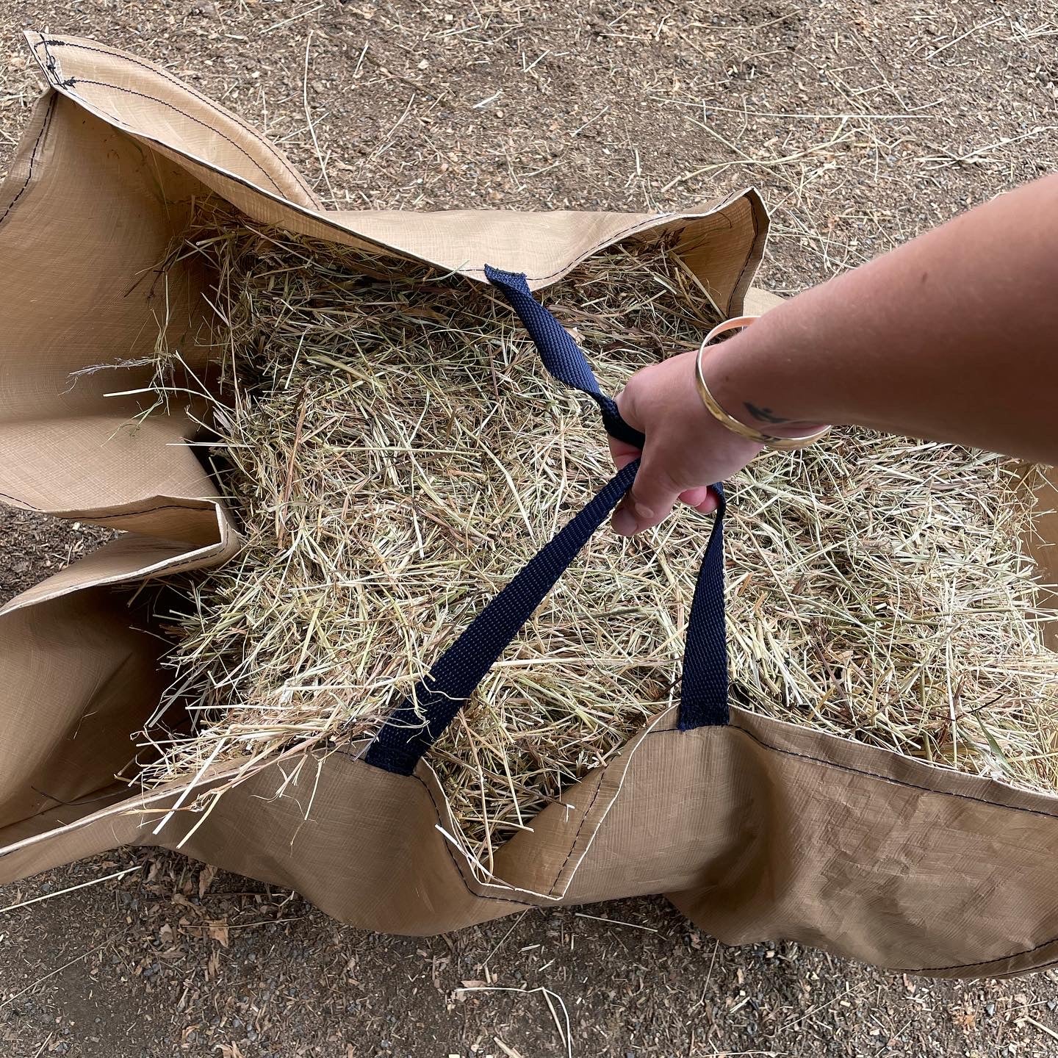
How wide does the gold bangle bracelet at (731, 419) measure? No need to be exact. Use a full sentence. The width of the gold bangle bracelet at (731, 419) is 6 centimetres.
